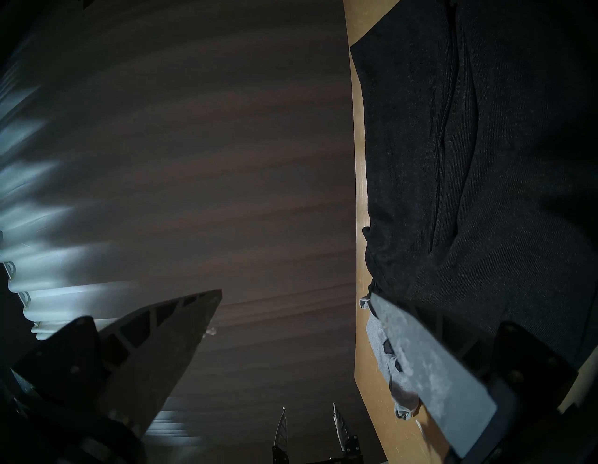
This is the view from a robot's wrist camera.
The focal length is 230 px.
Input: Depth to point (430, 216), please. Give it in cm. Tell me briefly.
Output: From the viewpoint of this photo, point (430, 216) is 26.7cm away.
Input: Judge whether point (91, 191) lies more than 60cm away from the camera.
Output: Yes
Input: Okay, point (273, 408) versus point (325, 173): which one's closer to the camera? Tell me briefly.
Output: Measured from the camera, the closer of point (273, 408) and point (325, 173) is point (325, 173).
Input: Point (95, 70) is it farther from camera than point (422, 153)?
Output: Yes
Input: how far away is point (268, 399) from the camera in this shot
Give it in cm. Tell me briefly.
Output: The z-distance from the camera to point (268, 399) is 156.0cm.
